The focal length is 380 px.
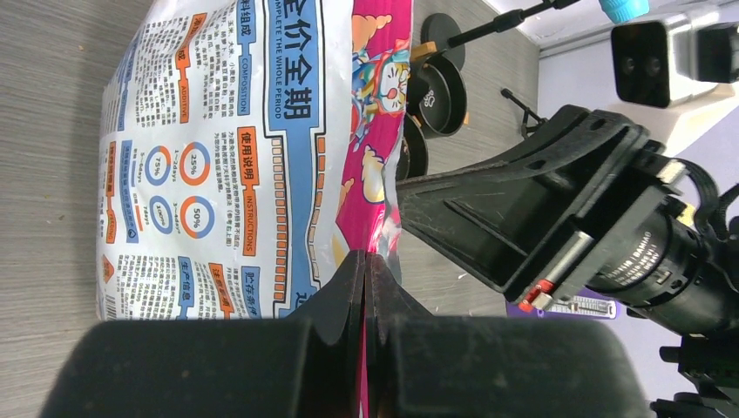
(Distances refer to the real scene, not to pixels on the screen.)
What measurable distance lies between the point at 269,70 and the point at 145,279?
0.156 m

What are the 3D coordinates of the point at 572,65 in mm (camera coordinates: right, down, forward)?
(492, -350, 908)

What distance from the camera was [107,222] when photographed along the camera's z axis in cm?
24.8

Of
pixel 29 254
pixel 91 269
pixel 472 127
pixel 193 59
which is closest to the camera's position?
pixel 193 59

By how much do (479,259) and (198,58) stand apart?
0.609 feet

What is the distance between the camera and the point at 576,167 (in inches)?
6.98

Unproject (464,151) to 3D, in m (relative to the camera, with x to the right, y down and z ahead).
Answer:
(0.180, -0.109, 0.713)

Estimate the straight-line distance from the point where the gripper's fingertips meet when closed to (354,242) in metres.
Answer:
0.009

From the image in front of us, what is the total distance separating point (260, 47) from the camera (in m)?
0.190

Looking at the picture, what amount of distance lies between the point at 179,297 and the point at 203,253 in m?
0.039

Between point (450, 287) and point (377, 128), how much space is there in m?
0.574

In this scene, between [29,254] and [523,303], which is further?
[29,254]

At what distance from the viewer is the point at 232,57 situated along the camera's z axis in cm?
19.5

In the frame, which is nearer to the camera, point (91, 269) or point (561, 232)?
point (561, 232)

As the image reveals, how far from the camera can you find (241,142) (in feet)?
0.640

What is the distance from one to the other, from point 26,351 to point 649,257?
17.63 inches

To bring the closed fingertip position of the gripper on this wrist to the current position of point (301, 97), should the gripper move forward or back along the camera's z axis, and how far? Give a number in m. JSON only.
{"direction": "forward", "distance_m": 0.031}

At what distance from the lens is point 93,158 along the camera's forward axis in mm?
336

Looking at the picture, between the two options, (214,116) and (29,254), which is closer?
(214,116)

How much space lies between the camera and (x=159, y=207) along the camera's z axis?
0.727 feet

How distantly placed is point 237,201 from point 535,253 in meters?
0.154

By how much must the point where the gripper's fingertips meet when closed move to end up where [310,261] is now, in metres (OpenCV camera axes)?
(-0.026, 0.007, 0.034)

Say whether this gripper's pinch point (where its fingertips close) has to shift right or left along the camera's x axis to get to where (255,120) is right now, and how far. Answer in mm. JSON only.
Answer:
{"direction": "left", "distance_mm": 55}

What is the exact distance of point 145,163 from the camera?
22.4cm

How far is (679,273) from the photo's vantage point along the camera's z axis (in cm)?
18.9

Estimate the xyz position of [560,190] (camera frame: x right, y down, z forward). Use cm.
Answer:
(9.1, -0.9, 17.9)

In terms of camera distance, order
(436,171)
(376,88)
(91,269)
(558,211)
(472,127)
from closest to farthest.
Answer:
(376,88) → (558,211) → (91,269) → (436,171) → (472,127)
